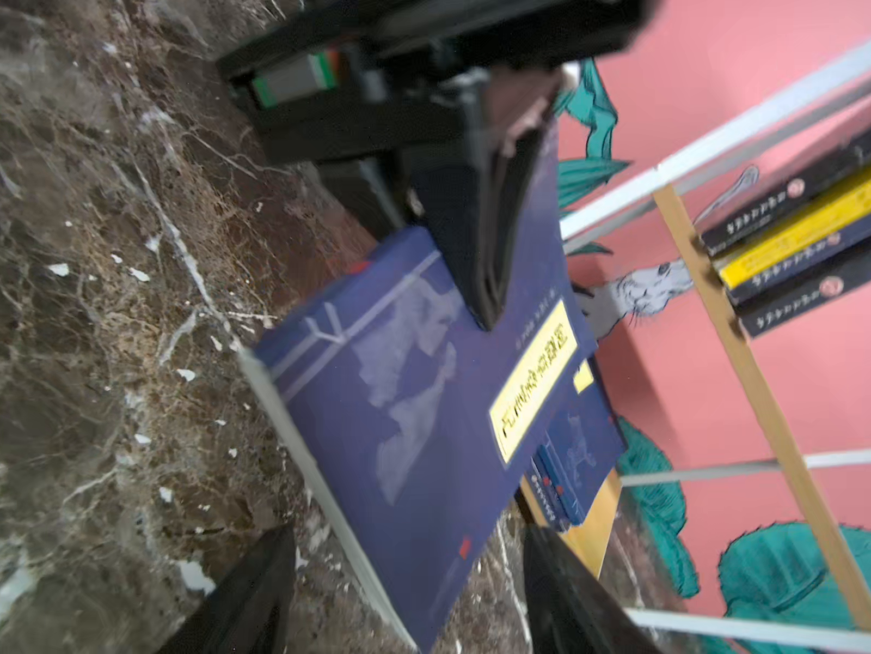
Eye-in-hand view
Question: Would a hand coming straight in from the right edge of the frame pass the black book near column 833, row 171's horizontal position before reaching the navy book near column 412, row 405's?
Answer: yes

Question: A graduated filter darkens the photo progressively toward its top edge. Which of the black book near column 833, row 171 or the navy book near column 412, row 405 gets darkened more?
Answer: the black book

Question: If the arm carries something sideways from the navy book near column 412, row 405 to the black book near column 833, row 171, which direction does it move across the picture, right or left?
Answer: right

